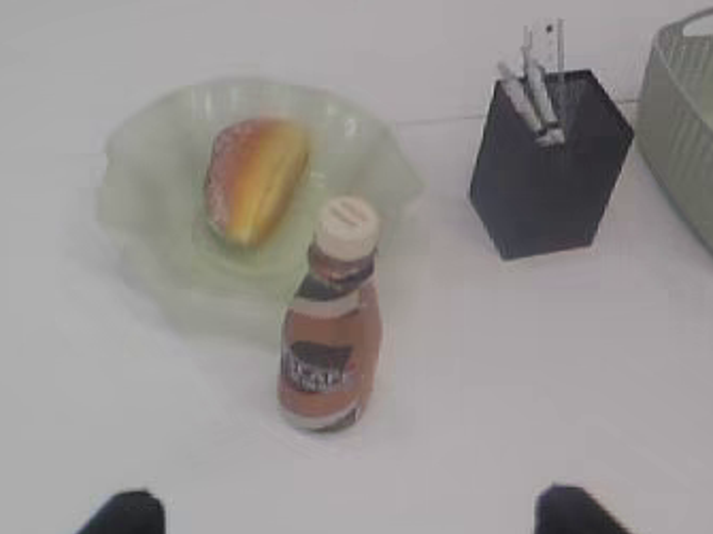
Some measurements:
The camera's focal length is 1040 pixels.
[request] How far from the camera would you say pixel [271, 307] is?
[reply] approx. 68.2 centimetres
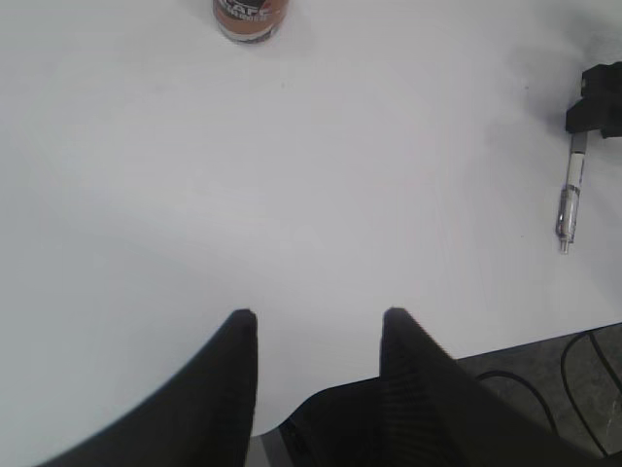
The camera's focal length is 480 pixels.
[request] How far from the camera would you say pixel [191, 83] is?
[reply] approx. 38.4 centimetres
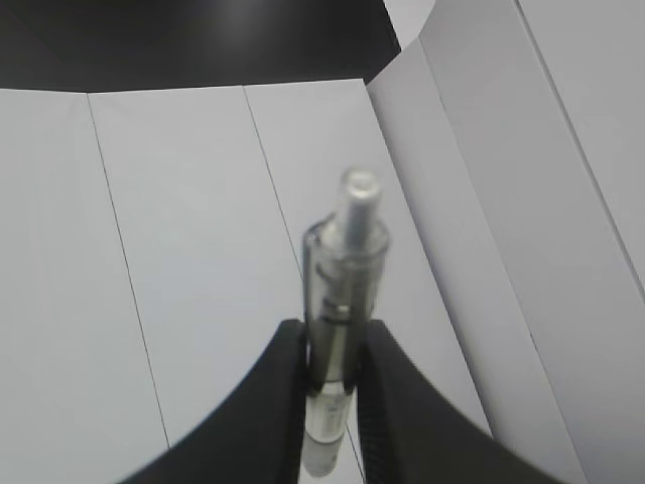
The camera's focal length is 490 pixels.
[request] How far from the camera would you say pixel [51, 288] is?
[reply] approx. 101.3 centimetres
